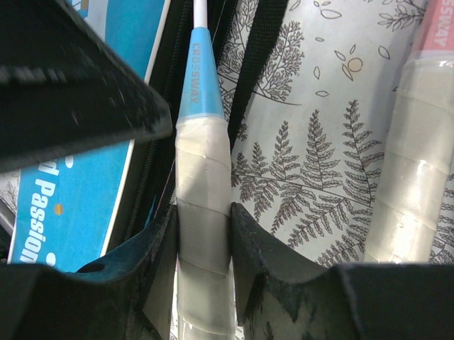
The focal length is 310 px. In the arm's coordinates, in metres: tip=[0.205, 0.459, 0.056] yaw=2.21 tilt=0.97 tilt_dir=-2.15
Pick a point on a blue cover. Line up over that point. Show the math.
Blue cover: at (68, 187)
Spot straight below the gripper: (204, 211)
Offset right in the image ≈ -0.118 m
Offset up in the image ≈ 0.009 m
Image right, in the arm's axes = (cos(yaw), sin(yaw)) = (cos(2.21), sin(2.21)) = (-0.597, 0.803)
Image up, in the arm's axes = (-sin(yaw), cos(yaw)) = (-0.803, -0.597)
Move = offset right · image right + offset up · image up = -0.118 · (-0.597, 0.803) + 0.009 · (-0.803, -0.597) = (0.063, -0.100) m
Target = tip + move = (0.205, 0.459) + (0.063, -0.100) = (0.268, 0.359) m
Length of the move = √(0.063² + (-0.100)²) = 0.118 m
Lined up already (within 0.02 m)? 0.118 ≥ 0.02, so no
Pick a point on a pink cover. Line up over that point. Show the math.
Pink cover: at (444, 32)
Spot straight below the gripper: (204, 211)
Offset right in the image ≈ 0.100 m
Offset up in the image ≈ 0.076 m
Image right, in the arm's axes = (cos(yaw), sin(yaw)) = (cos(2.21), sin(2.21)) = (-0.597, 0.803)
Image up, in the arm's axes = (-sin(yaw), cos(yaw)) = (-0.803, -0.597)
Move = offset right · image right + offset up · image up = 0.100 · (-0.597, 0.803) + 0.076 · (-0.803, -0.597) = (-0.121, 0.035) m
Target = tip + move = (0.205, 0.459) + (-0.121, 0.035) = (0.084, 0.494) m
Length of the move = √((-0.121)² + 0.035²) = 0.126 m
Lined up already (within 0.02 m)? 0.126 ≥ 0.02, so no
